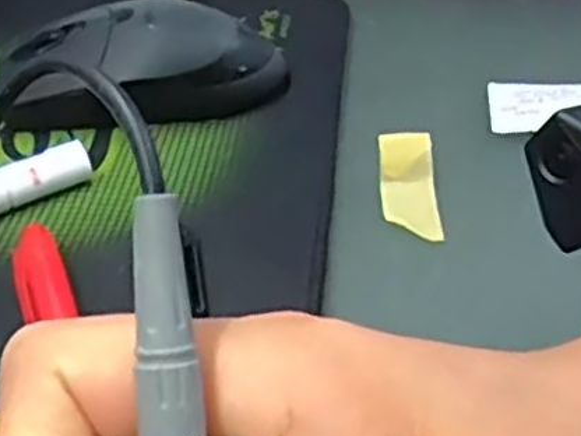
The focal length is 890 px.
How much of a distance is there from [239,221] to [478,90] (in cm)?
13.1

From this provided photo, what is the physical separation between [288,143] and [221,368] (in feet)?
0.698

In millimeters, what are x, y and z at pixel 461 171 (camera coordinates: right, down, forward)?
(64, -18, 331)

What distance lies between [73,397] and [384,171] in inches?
8.16

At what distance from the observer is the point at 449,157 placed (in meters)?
0.335

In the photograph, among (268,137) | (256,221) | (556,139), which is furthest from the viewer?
(268,137)

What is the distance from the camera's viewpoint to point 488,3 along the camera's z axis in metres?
0.430

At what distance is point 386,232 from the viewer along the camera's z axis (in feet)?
1.015

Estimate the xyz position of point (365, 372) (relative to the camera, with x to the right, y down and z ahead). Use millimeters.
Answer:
(12, 24, 141)

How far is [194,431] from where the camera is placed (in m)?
0.131

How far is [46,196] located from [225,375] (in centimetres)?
19.1

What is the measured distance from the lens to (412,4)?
42.6cm

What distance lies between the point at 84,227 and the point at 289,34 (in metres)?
0.147

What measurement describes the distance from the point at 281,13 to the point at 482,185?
0.465 ft

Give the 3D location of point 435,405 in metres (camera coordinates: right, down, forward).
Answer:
(0.023, 0.029, 0.140)

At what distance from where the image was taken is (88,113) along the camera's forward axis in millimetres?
344

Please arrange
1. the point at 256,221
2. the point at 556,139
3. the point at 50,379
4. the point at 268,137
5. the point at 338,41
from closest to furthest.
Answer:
1. the point at 50,379
2. the point at 556,139
3. the point at 256,221
4. the point at 268,137
5. the point at 338,41

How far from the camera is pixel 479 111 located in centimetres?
36.1

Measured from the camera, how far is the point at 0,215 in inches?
12.11

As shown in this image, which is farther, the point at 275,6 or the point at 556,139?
the point at 275,6

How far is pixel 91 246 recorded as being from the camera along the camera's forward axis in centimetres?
29.7

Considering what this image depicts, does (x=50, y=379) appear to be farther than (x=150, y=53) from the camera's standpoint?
No

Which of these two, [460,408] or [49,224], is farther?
[49,224]
